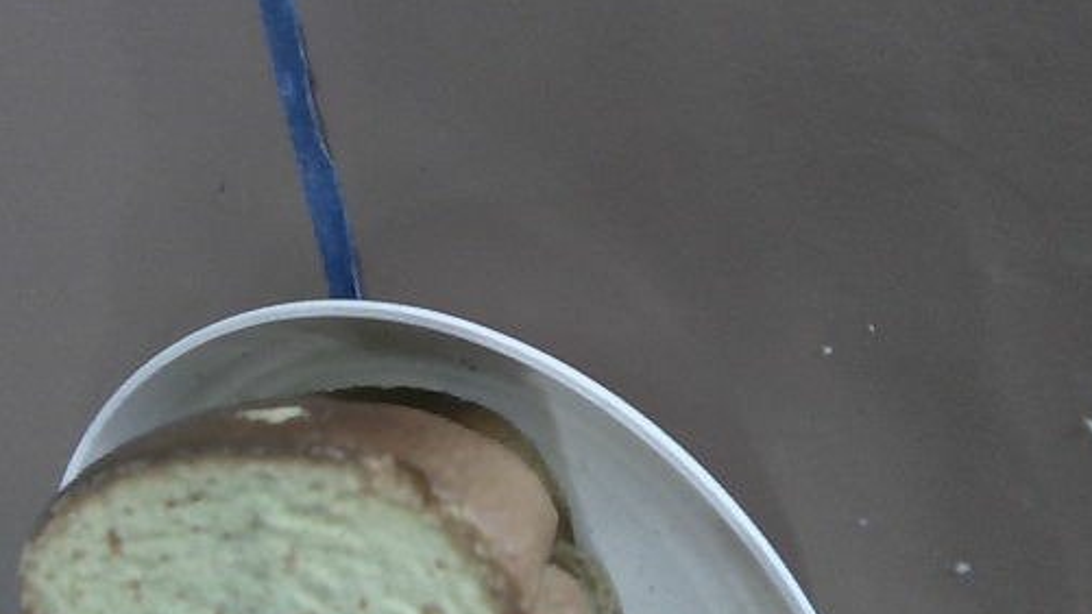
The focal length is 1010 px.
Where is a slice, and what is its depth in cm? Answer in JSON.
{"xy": [308, 586], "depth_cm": 17.3}
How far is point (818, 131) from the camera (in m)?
0.185
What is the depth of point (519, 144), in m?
0.211
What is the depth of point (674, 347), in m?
0.203
